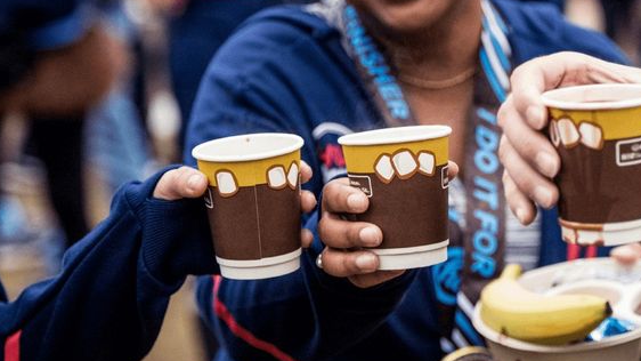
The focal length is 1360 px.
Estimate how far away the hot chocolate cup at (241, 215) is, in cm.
205.5
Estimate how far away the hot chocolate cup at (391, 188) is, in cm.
207.0
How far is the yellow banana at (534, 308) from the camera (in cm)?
213.5
